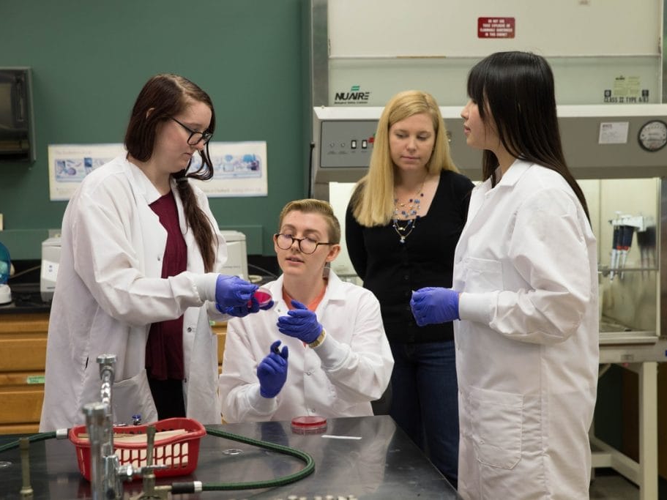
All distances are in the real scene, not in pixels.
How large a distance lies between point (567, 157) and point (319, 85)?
0.96 m

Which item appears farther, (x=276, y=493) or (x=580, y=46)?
(x=580, y=46)

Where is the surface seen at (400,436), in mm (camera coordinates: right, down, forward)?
(131, 366, 1643)

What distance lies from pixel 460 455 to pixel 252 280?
192 cm

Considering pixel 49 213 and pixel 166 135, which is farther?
pixel 49 213

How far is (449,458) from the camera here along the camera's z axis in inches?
94.8

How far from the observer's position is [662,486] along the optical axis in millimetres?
3640

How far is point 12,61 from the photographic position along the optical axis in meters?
3.76

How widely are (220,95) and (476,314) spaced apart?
97.1 inches

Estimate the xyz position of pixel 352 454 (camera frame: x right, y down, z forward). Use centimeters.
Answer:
(3, 38, 153)

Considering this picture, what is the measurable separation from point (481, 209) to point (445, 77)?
147 centimetres

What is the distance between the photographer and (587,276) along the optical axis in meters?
1.65

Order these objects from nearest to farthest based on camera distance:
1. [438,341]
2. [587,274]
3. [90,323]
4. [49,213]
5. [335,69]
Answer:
[587,274] < [90,323] < [438,341] < [335,69] < [49,213]

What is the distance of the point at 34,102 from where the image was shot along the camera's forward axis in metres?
3.79

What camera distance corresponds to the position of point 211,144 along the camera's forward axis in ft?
12.7

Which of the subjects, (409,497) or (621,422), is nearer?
(409,497)

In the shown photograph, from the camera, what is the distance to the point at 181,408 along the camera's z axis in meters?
2.09

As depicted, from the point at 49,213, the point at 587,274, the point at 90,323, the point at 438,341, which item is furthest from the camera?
the point at 49,213

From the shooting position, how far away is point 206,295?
192 cm

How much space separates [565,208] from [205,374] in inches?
36.4

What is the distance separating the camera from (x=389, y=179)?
2.53 m

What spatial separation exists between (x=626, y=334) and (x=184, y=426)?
2.28 meters

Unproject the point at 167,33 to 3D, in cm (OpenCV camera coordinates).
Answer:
(-76, -99, 383)
